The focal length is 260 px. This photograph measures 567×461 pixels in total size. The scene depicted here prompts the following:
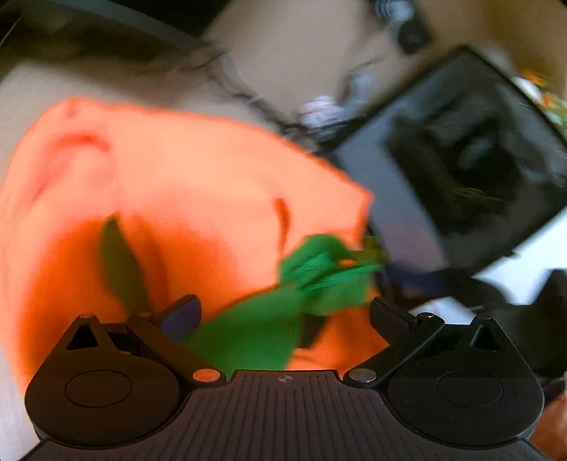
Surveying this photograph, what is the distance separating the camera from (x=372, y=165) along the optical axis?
1.425ft

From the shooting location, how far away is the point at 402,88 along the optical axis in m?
0.40

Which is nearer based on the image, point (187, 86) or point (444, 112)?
point (187, 86)

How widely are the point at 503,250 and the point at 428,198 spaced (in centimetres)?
14.4

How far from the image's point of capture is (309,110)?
0.46 m

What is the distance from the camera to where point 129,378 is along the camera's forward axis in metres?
0.05

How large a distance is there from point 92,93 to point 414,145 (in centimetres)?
45.7

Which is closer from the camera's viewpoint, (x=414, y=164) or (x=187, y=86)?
(x=187, y=86)

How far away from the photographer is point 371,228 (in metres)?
0.41

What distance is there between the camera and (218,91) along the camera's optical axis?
33.9 cm

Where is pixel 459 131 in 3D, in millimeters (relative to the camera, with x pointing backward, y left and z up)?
(-343, -289, 171)

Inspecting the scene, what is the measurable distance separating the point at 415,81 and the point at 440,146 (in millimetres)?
134

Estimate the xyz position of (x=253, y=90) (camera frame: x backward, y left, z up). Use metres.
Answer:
(-0.405, 0.049, 0.247)

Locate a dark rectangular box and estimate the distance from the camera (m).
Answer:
(471, 170), 0.332 m

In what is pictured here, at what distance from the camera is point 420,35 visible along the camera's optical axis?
343mm

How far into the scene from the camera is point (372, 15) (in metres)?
0.32

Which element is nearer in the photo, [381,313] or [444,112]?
[381,313]

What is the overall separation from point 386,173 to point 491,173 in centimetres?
18.2

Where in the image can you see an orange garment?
(170, 184)
